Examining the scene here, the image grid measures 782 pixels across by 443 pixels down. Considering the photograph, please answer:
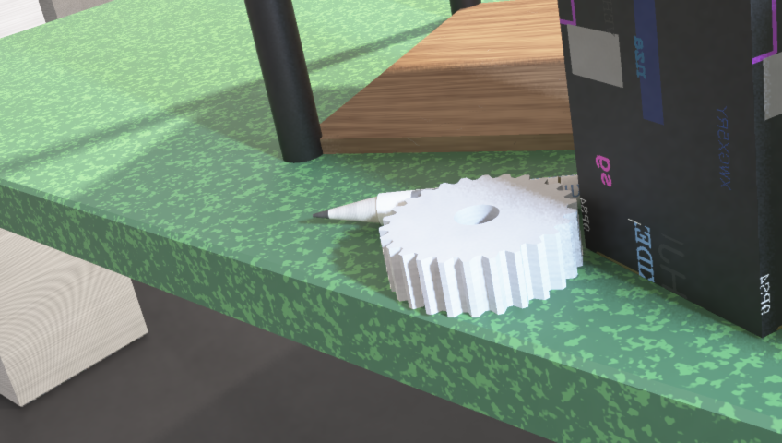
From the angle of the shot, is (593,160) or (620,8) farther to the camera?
(593,160)

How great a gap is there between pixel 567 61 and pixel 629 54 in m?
0.027

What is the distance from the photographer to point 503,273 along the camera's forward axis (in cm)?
26.6

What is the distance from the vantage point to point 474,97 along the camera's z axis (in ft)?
1.365

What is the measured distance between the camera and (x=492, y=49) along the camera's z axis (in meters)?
0.476

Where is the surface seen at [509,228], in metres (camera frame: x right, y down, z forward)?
(0.033, 0.002, 0.274)

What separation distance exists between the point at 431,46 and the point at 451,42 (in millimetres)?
10

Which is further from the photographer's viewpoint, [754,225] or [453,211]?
[453,211]

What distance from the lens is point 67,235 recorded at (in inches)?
16.78

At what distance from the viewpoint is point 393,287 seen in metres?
0.289

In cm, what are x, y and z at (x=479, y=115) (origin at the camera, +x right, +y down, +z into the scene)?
(3.5, -4.2, 39.4)

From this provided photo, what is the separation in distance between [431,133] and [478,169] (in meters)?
0.033

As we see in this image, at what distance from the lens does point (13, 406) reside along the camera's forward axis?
4.799 feet

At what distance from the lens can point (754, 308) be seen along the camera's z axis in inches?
9.17

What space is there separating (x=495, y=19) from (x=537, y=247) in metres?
0.286

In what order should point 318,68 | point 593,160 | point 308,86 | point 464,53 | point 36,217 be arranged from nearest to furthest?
point 593,160 < point 308,86 < point 36,217 < point 464,53 < point 318,68

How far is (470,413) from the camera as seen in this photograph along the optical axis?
4.073 ft

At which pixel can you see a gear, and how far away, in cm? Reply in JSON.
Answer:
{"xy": [486, 254], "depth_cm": 26.3}
